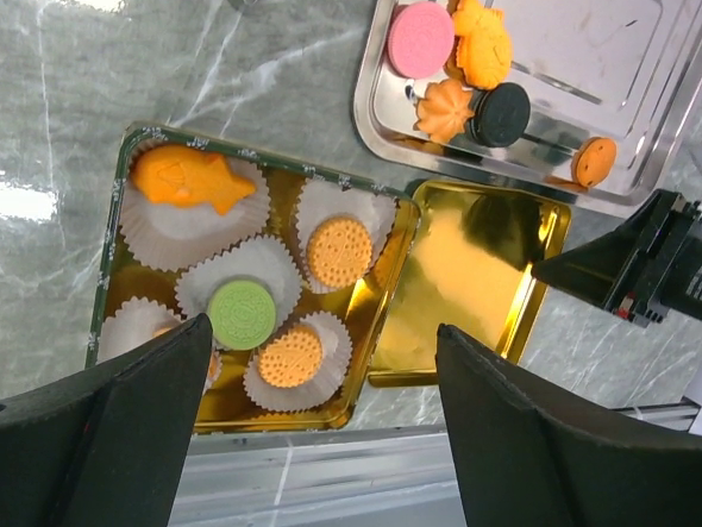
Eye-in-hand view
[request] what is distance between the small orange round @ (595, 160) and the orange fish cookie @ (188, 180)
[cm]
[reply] Around 34.3cm.
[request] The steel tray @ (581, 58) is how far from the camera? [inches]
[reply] Around 14.7in.
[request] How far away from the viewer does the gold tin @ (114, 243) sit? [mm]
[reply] Around 243mm.
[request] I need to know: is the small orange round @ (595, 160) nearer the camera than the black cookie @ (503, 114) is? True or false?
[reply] False.
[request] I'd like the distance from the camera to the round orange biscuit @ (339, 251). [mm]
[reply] Around 314mm.
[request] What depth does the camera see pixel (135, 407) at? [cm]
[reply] Around 9.4cm.
